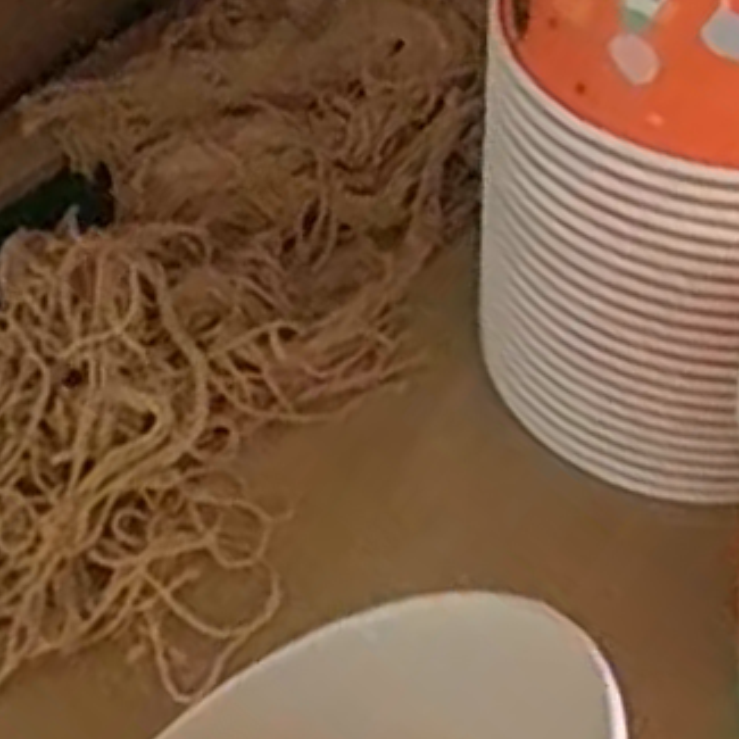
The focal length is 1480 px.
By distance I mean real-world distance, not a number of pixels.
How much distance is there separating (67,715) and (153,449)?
3.83 inches

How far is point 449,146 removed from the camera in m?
0.64

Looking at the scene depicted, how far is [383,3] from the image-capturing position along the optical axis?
67.7 cm

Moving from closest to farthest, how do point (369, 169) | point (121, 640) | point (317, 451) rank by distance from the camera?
point (121, 640)
point (317, 451)
point (369, 169)

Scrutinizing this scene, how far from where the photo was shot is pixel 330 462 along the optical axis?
565 millimetres

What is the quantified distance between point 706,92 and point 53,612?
0.911ft

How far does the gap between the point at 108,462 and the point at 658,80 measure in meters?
0.24

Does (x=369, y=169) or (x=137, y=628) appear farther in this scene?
(x=369, y=169)

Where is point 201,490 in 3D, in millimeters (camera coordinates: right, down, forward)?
(-62, 44, 546)

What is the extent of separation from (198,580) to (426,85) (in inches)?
9.95

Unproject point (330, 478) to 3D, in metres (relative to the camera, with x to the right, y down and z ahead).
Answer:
(-0.015, 0.040, 0.562)

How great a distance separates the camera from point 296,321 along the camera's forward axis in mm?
579

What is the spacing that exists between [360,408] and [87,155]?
0.648 ft

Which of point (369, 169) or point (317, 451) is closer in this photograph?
point (317, 451)

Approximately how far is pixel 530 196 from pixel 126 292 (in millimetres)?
161

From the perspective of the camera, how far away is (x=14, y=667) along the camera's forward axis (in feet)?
1.67

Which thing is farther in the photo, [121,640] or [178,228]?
[178,228]

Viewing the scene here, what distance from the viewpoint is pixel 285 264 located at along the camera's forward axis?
609 mm

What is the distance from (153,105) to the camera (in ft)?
2.22

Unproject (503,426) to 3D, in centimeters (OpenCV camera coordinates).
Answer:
(5.1, 2.1, 58.0)

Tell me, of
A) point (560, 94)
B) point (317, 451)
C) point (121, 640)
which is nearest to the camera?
point (560, 94)

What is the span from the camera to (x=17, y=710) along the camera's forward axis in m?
0.51

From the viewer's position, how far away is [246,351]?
0.56 m
